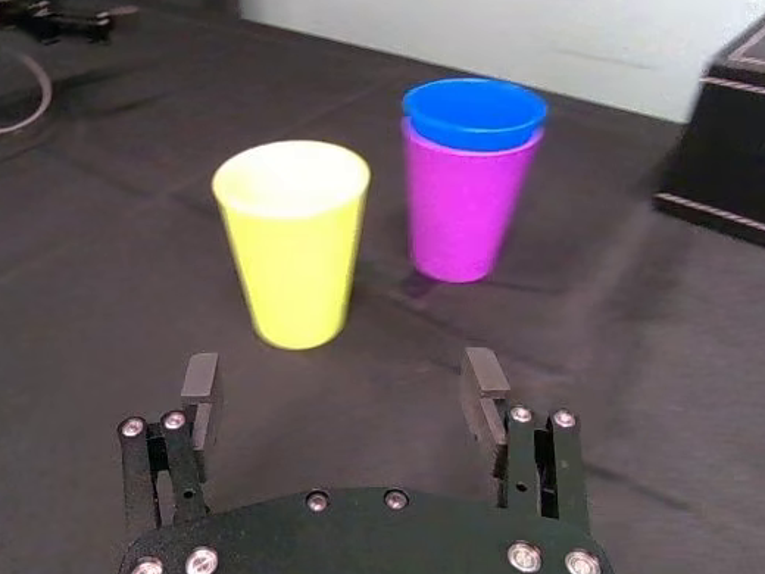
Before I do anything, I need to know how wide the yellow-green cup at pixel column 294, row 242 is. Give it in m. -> ~0.055 m
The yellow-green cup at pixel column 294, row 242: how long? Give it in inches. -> ~3.8 in
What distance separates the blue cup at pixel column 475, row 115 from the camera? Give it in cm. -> ~29.8 cm
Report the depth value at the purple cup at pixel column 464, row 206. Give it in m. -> ~0.269 m
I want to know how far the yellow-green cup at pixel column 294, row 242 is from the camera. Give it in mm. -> ~227 mm
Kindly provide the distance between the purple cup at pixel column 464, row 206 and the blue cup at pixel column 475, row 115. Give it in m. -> ~0.059 m
